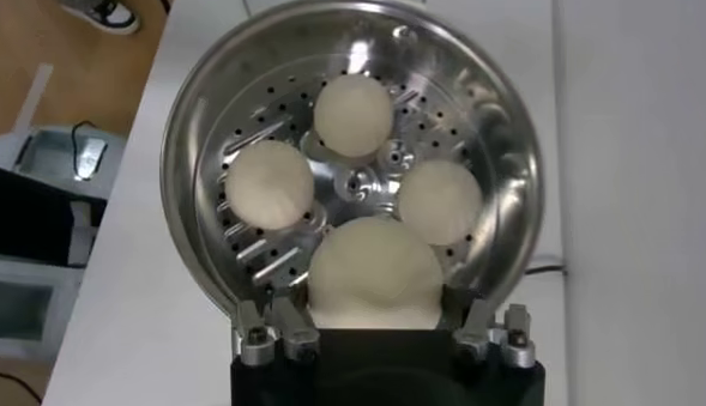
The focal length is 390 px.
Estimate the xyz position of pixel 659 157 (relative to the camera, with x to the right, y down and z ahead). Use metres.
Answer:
(0.335, -0.050, 0.422)

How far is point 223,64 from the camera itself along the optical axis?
0.323 m

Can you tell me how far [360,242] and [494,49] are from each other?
51.8cm

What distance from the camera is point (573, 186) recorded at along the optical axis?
549mm

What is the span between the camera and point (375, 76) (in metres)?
0.400

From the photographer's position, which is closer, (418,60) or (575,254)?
(418,60)

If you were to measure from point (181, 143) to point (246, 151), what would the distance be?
0.163 feet

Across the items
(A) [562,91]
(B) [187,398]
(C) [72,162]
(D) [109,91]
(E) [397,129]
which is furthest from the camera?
(D) [109,91]

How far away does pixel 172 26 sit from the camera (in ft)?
1.843

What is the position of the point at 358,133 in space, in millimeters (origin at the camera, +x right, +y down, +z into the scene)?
(5, -63, 353)

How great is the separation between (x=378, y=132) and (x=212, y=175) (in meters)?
0.154

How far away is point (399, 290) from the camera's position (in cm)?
22.7

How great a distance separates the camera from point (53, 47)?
131.7cm

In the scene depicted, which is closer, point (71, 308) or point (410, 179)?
point (410, 179)

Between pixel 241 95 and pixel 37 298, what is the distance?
0.860 meters

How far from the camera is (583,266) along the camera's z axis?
19.68 inches

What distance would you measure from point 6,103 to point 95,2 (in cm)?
43.1

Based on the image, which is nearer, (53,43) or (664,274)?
(664,274)

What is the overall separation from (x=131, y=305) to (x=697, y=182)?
612 mm

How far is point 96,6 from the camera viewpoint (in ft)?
4.239

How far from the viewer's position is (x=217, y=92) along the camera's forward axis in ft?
1.121

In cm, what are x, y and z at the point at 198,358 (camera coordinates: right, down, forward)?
(-17.5, 17.6, 44.5)

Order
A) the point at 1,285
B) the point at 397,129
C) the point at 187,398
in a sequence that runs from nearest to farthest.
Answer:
the point at 397,129, the point at 187,398, the point at 1,285
